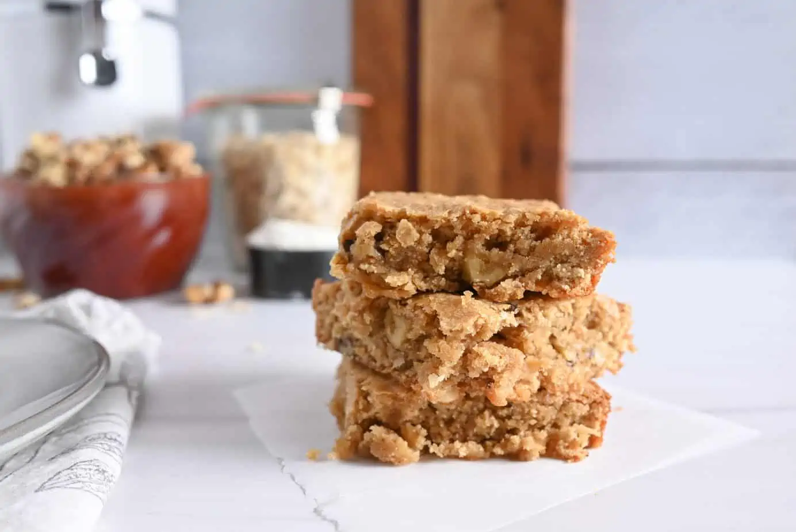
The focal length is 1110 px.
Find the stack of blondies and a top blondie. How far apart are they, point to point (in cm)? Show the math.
Stack of blondies: at (470, 328), depth ≈ 22.6 cm
Top blondie: at (470, 247), depth ≈ 23.4 cm
Offset across the image ≈ 1.7 cm
Depth offset = 23.4 − 22.6 = 0.8 cm
Straight-line distance = √(offset across the image² + depth offset²) = √(1.7² + 0.8²) = 1.9 cm
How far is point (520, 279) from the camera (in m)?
0.23
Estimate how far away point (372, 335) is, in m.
0.24
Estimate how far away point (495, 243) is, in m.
0.23
